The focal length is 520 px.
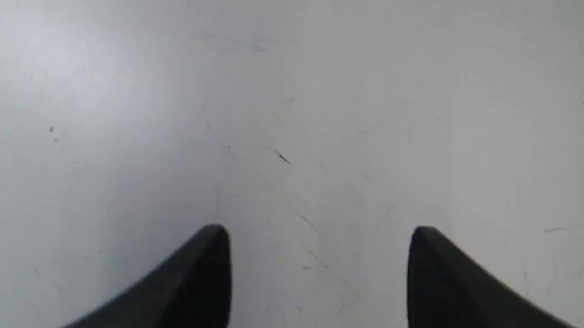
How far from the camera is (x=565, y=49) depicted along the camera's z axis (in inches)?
8.96

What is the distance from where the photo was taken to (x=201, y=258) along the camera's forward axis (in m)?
0.10

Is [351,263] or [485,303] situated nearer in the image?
[485,303]

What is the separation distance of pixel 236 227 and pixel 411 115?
98 millimetres

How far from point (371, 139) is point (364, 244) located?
49 mm

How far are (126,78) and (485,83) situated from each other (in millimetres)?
173

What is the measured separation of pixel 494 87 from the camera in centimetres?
23.3

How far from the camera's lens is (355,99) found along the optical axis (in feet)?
0.80

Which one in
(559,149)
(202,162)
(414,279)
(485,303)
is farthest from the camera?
(202,162)

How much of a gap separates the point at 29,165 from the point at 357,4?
0.596 ft

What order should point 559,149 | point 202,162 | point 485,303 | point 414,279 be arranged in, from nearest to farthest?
point 485,303 < point 414,279 < point 559,149 < point 202,162

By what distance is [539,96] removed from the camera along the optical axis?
9.02 inches

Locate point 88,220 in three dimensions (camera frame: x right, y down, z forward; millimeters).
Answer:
(-100, 28, 266)

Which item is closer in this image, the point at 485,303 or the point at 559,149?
the point at 485,303

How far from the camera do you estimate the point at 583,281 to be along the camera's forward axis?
22.5cm

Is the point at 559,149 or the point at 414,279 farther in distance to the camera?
the point at 559,149

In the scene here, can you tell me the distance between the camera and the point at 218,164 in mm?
255

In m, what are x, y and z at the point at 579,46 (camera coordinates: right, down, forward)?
(0.129, -0.052, 0.227)

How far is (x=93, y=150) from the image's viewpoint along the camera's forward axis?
266 millimetres

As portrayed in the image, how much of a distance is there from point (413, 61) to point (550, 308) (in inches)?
4.93

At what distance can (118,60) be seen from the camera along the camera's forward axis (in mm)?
265

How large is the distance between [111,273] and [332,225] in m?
0.11

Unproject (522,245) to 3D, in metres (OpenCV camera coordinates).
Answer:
(0.102, 0.036, 0.230)
